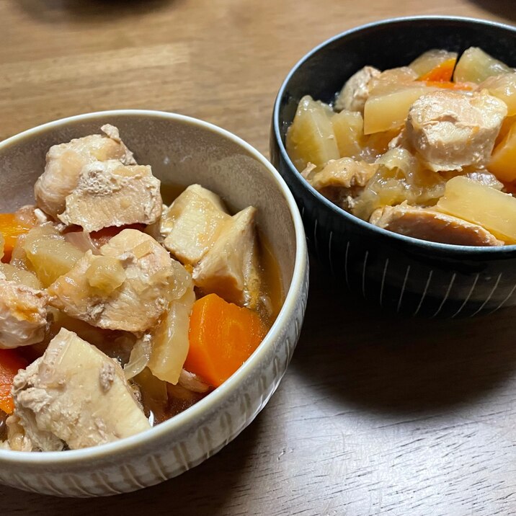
Input: how far away is the daikon radish chunk at (x=311, y=135) from the camera in this shot
I need it in millimetres.
Output: 342 mm
Input: Tell me if the cooked chicken chunk at (x=74, y=398) is wider than 64 mm.
Output: no
Input: Judging by the image, how wide do you think the daikon radish chunk at (x=311, y=135) is? I need it in millimetres.
Output: 20 mm
Input: The cooked chicken chunk at (x=74, y=398) — depth? I need it in millimetres.
Output: 259 mm
Input: the orange carrot piece at (x=221, y=338) broader than 10 mm
Output: yes
Input: Where along the depth axis is the food in ceramic bowl at (x=407, y=161), counting from the camera? I need it in millimetres.
Output: 325 mm
Input: gripper aperture needed for the food in ceramic bowl at (x=407, y=161)? I need it in millimetres.
Output: 118 mm
